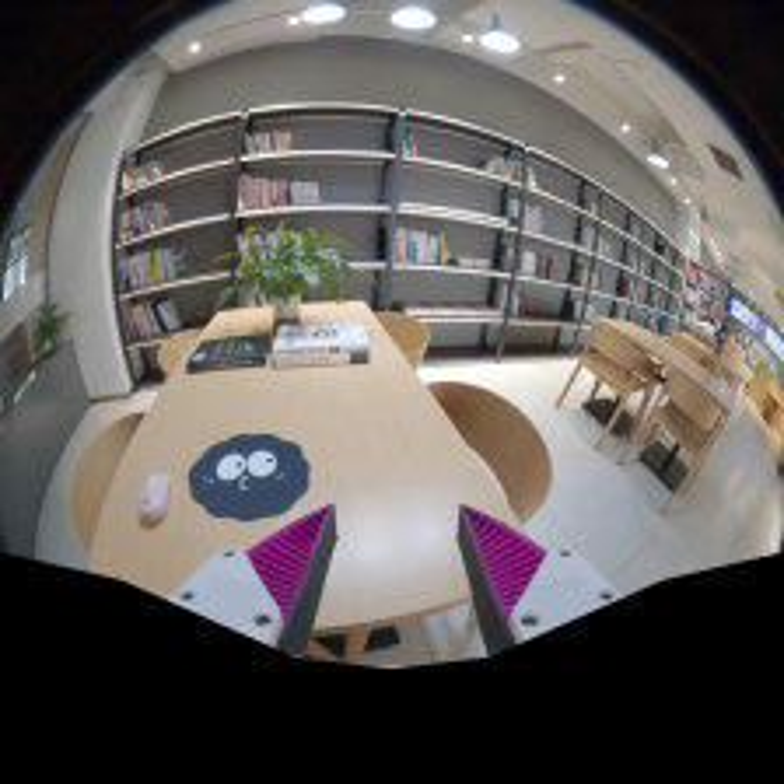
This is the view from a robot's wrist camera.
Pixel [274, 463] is 0.0 cm above the table.
